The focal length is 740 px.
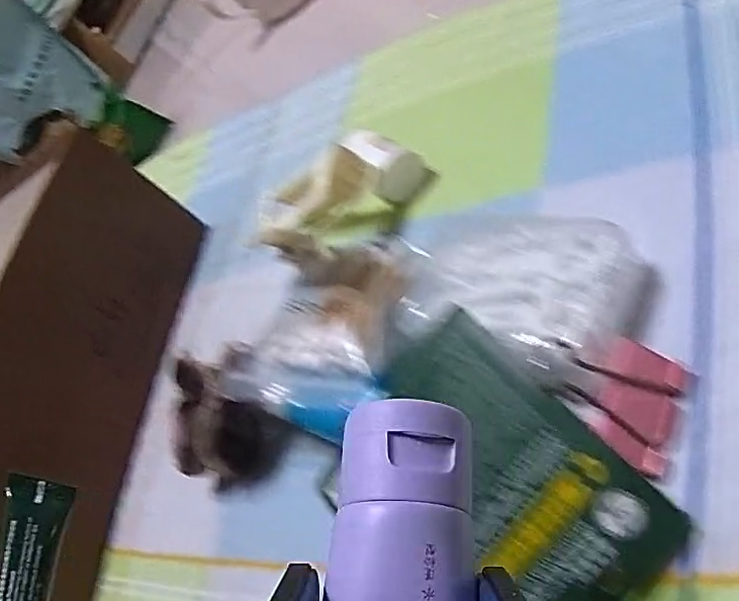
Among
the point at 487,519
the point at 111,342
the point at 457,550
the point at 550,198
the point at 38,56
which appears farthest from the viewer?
the point at 38,56

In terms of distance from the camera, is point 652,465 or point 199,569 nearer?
point 652,465

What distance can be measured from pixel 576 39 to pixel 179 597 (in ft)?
1.140

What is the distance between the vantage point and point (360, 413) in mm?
144

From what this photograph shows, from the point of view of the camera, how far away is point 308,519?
1.030ft

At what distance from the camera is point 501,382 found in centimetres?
23.5

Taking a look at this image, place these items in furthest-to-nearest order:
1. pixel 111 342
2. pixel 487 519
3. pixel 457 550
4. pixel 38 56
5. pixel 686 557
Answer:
pixel 38 56 > pixel 111 342 > pixel 487 519 > pixel 686 557 > pixel 457 550

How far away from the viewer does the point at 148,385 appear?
443mm

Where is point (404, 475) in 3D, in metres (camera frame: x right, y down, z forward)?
(0.006, 0.032, 0.135)

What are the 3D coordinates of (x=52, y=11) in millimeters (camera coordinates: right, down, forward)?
(-634, -597, 1353)

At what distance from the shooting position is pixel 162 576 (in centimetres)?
35.4

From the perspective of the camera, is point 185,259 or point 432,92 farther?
point 185,259

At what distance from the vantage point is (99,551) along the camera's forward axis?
391mm

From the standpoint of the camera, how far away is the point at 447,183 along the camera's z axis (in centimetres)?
37.5

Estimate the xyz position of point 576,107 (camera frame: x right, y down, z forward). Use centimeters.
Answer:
(9.8, -9.4, 34.6)

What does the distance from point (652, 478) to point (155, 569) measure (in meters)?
0.255

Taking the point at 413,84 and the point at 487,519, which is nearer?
the point at 487,519

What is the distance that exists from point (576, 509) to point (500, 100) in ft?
0.777

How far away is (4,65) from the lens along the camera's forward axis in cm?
56.3

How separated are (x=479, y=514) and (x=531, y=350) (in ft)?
0.208

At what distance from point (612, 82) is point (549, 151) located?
0.049 meters

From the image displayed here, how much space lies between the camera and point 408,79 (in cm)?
45.1

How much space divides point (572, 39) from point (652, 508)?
26.4 centimetres
